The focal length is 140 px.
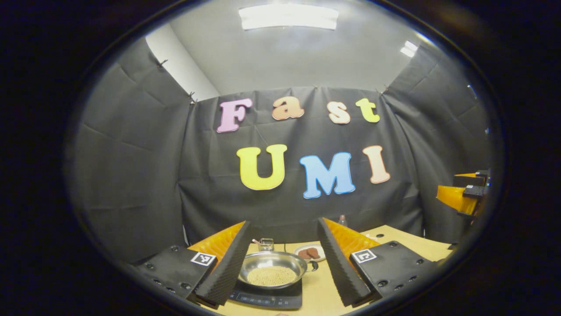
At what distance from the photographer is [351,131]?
1.02 m

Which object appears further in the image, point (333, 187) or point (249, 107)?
point (249, 107)

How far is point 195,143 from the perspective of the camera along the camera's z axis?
3.419ft

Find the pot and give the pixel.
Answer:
(272, 269)

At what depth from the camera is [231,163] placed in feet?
3.24

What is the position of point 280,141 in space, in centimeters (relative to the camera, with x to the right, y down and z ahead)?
(0.2, -16.6, 103.1)

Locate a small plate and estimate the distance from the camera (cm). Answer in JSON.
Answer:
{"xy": [310, 252], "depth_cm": 62.7}

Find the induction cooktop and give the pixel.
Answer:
(267, 299)

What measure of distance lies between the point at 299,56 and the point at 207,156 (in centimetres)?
234.0

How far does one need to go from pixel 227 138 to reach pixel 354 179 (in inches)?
40.69

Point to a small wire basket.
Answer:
[265,244]

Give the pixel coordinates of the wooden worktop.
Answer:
(320, 298)

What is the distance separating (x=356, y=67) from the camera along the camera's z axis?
172.9cm

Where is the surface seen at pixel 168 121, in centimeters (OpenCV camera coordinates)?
(-95.7, -38.1, 88.1)

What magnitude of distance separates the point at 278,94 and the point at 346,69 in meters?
1.86

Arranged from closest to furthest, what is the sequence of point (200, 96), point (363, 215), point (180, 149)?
1. point (363, 215)
2. point (180, 149)
3. point (200, 96)

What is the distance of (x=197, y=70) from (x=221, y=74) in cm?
51.9

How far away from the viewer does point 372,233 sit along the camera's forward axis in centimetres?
69.7

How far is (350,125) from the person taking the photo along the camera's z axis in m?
1.04

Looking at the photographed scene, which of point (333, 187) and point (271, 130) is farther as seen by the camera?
point (271, 130)

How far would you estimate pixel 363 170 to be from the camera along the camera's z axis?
3.006 feet

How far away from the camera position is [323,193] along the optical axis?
35.96 inches
